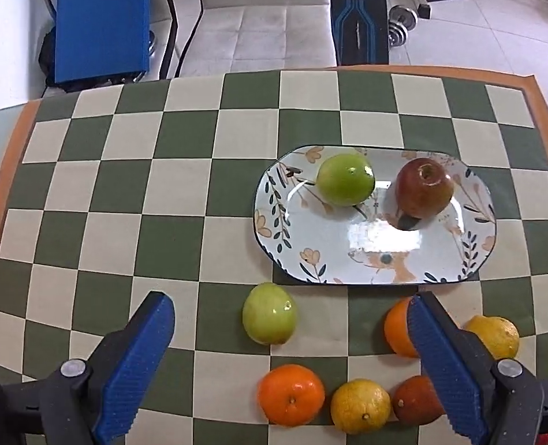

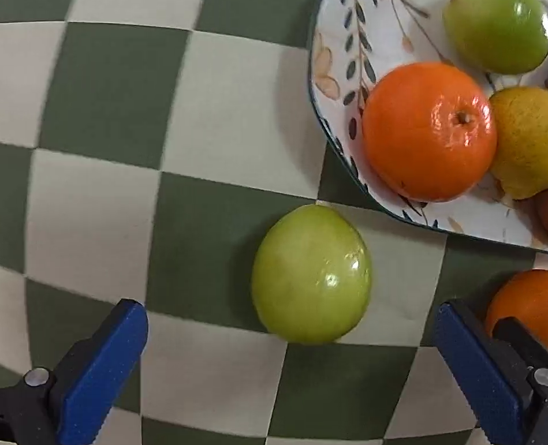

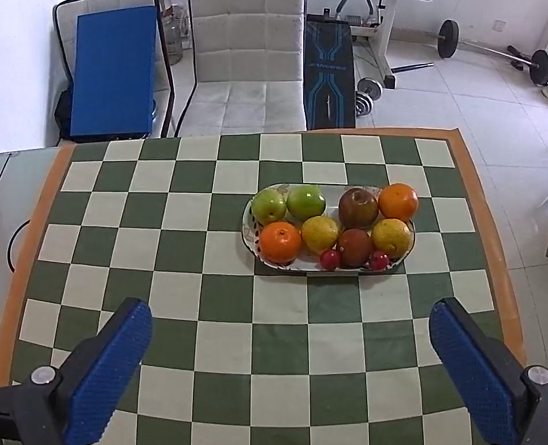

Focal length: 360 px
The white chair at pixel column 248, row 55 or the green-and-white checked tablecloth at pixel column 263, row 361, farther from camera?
The white chair
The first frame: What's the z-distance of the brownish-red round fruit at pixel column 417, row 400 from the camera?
About 0.287 m
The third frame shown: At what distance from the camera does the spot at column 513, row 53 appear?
About 2.155 m
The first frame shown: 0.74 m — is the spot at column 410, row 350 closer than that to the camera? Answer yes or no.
Yes
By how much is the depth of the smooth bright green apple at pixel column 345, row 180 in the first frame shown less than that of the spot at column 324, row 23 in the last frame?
1.545 m
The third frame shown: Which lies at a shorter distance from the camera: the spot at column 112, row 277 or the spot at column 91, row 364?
The spot at column 91, row 364
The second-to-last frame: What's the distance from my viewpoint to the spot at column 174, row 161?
About 0.170 m
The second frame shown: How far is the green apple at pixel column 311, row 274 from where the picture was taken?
About 0.136 m
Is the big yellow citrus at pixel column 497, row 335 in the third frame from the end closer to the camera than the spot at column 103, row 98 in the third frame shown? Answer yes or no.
Yes
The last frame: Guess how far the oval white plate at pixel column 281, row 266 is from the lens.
About 0.525 m
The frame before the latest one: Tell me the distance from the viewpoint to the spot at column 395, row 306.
About 0.188 m
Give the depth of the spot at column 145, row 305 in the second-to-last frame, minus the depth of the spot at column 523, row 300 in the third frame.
-1.053 m
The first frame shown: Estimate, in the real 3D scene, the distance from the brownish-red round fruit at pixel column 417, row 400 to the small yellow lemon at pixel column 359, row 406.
About 0.059 m
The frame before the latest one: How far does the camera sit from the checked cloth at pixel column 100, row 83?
About 0.162 m
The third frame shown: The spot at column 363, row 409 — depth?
About 0.435 m
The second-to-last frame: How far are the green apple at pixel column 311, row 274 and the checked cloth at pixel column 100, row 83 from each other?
About 0.145 m
